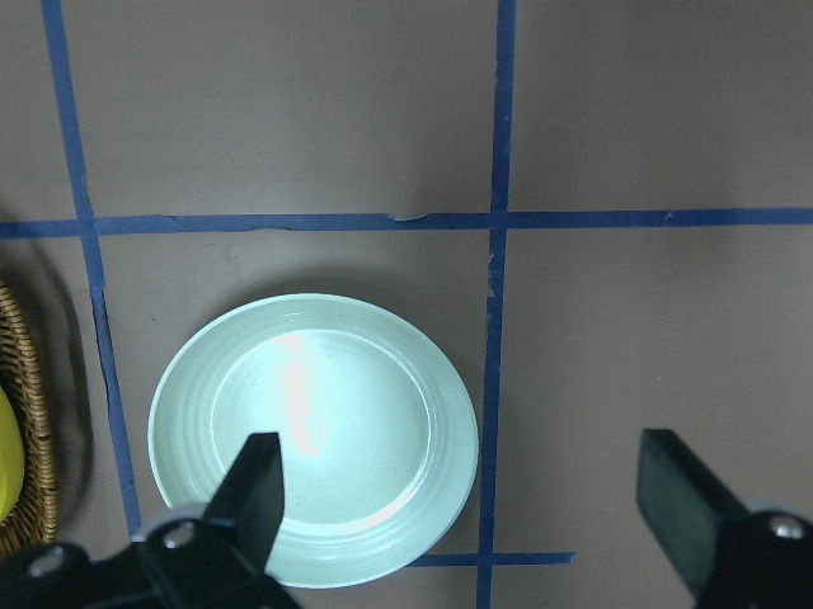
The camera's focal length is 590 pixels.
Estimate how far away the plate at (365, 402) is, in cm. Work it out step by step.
Actual span ≈ 19.6 cm
Edges: (186, 344), (450, 524)
Apparent span = √((450 - 186)² + (524 - 344)²) = 320 px
Depth = focal length · actual span / apparent span = 590 · 19.6 / 320 = 36.1 cm
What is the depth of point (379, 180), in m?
0.339
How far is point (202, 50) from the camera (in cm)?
31.8
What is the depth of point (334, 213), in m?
0.344
